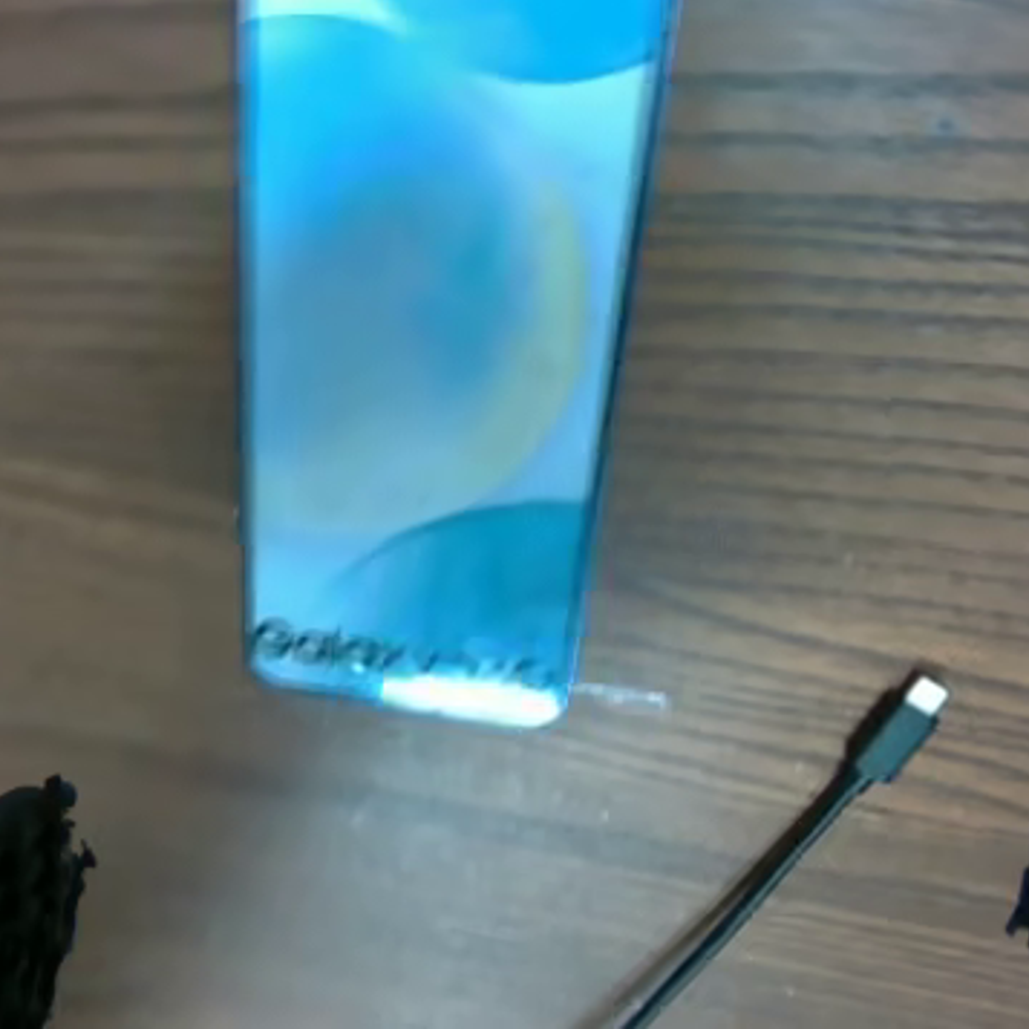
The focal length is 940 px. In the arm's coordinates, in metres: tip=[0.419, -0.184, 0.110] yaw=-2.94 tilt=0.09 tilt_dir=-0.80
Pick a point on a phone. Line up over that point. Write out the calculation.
Phone: at (422, 381)
Spot straight below the gripper: (547, 484)
Offset right in the image ≈ -0.025 m
Offset up in the image ≈ 0.021 m
Image right, in the arm's axes = (cos(yaw), sin(yaw)) = (cos(-2.94), sin(-2.94)) = (-0.980, -0.200)
Image up, in the arm's axes = (-sin(yaw), cos(yaw)) = (0.200, -0.980)
Move = offset right * image right + offset up * image up = -0.025 * (-0.980, -0.200) + 0.021 * (0.200, -0.980) = (0.029, -0.016) m
Goal = tip + move = (0.419, -0.184) + (0.029, -0.016) = (0.448, -0.200) m
Length of the move = sqrt(0.029^2 + (-0.016)^2) = 0.033 m
Lined up before moving (within 0.02 m)? 0.033 >= 0.02, so no
